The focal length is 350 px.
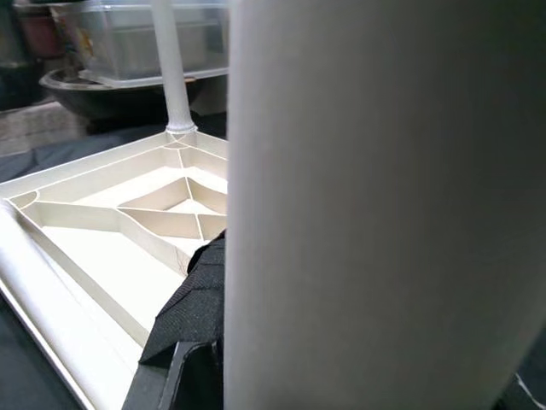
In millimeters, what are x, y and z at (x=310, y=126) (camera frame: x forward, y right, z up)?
(42, 5, 9)

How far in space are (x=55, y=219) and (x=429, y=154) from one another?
33.1cm

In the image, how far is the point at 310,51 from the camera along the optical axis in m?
0.039

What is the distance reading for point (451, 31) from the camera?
0.036 m

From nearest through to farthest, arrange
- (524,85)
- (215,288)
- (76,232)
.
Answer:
(524,85) < (215,288) < (76,232)

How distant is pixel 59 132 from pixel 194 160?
243 mm

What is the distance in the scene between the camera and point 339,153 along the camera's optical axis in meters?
0.042

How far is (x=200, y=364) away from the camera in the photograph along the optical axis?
0.198 ft

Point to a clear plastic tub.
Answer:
[146, 38]

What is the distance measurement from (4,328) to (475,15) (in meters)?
0.285

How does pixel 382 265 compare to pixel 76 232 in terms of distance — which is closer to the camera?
pixel 382 265

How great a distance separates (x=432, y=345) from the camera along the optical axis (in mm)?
52

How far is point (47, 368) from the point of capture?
0.198 meters

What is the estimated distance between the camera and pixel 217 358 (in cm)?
6.1

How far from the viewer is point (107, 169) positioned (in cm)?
35.6

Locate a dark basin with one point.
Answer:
(103, 90)

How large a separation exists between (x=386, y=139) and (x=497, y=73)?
0.044 ft

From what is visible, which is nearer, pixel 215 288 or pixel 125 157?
pixel 215 288

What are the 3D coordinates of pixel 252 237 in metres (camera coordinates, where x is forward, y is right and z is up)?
(0.051, -0.003, -0.005)
